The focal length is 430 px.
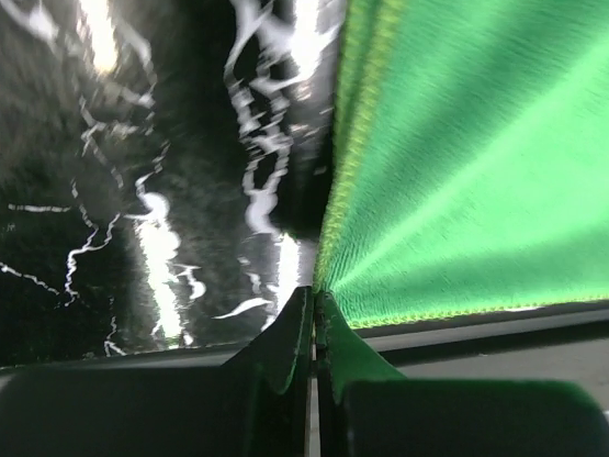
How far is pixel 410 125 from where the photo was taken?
0.130 m

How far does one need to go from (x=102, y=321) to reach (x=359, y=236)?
10.5 cm

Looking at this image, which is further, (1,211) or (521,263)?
(521,263)

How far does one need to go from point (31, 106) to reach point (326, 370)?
9.7 centimetres

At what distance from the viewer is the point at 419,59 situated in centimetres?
11.8

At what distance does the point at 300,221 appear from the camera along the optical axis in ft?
0.495

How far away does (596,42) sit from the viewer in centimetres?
12.2

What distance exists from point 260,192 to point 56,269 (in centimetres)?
7.4

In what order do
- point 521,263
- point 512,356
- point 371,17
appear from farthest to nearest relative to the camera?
point 512,356, point 521,263, point 371,17

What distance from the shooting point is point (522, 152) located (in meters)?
0.142

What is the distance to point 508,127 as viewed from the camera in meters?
0.135

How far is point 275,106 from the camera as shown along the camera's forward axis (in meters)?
0.121

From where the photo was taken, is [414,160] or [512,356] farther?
[512,356]

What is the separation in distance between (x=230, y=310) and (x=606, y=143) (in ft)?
0.504

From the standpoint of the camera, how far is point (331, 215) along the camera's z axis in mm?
146

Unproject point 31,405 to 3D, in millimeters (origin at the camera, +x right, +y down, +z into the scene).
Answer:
(-21, 14, 33)

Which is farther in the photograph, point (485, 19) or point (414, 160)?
point (414, 160)

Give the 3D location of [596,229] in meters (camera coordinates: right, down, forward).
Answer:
(0.120, 0.000, 0.170)

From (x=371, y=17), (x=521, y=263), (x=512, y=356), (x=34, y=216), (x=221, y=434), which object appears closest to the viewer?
(x=221, y=434)

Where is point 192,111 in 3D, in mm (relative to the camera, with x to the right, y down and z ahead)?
(-30, -32, 118)

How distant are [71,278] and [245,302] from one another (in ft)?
0.207

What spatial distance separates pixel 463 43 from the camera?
11.7 centimetres

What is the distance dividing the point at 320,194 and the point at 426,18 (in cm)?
6.1
